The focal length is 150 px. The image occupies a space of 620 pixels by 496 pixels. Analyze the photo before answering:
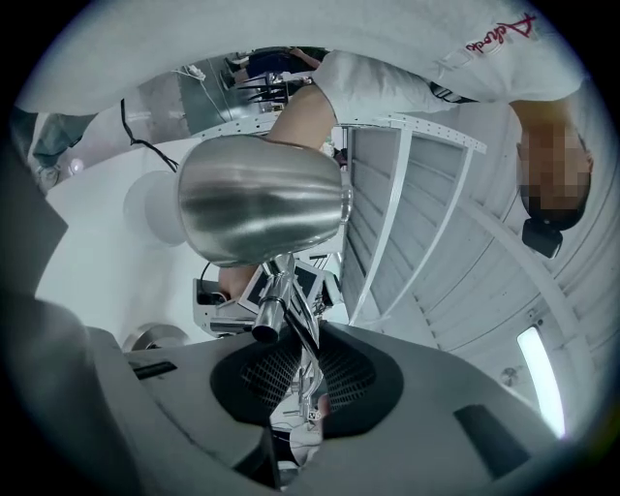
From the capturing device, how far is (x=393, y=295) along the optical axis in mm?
1328

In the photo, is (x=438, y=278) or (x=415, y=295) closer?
(x=438, y=278)

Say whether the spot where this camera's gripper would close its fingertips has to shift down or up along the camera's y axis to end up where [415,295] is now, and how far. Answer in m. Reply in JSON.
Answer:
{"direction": "down", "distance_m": 0.848}

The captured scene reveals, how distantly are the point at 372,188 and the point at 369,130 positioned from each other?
1.062ft

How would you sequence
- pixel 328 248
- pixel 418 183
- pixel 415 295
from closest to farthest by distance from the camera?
pixel 418 183 < pixel 415 295 < pixel 328 248

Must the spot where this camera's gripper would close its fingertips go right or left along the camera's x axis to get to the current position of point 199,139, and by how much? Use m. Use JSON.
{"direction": "left", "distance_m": 0.316}

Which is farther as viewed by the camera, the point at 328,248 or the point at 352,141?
the point at 328,248

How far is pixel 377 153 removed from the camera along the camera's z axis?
62.7 cm

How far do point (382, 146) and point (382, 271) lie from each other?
4.362 feet

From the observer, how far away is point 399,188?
21.02 inches

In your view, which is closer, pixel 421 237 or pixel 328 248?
pixel 421 237

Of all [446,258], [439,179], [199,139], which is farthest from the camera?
[446,258]

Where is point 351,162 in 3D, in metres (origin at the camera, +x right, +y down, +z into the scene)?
(0.295, -0.613, 0.951)

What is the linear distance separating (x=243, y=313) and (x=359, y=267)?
42.70 inches

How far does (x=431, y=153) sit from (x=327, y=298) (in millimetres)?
1282

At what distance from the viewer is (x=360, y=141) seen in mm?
757

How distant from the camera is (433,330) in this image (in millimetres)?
1734

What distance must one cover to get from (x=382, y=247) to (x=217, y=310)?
0.819 metres

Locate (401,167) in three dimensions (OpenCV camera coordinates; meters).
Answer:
(0.353, -0.308, 0.470)

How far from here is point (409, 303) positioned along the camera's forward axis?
2.368m

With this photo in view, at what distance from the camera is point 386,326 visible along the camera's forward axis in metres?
3.308

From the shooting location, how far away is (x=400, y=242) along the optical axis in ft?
3.802

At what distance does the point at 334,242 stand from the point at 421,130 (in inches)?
154.55

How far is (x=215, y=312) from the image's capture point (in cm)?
12.8

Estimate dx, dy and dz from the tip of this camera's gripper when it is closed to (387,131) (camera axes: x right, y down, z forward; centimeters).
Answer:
(34.3, -56.0, 39.1)

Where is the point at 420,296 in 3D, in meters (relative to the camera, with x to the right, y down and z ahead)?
(1.916, 0.871, 2.104)

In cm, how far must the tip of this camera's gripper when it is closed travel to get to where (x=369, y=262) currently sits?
94.9
